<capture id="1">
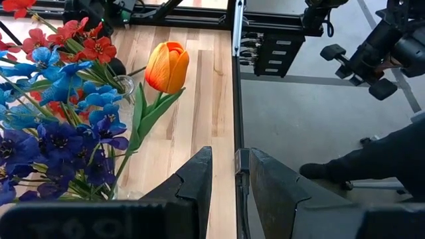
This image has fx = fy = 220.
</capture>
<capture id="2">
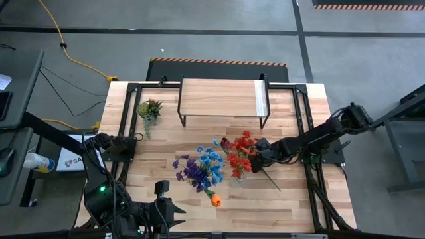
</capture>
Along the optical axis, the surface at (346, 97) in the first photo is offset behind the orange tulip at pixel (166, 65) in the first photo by 1.59 metres.
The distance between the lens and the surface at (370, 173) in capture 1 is 0.96 metres.
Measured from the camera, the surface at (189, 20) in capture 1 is 0.65 metres away.
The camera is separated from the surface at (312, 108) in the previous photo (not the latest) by 1.69 metres.
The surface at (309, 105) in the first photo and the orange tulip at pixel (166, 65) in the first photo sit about 1.72 metres from each other.
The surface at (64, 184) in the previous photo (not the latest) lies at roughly 0.18 metres from the camera.
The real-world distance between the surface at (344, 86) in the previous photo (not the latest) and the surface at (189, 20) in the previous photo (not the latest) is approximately 1.67 metres.
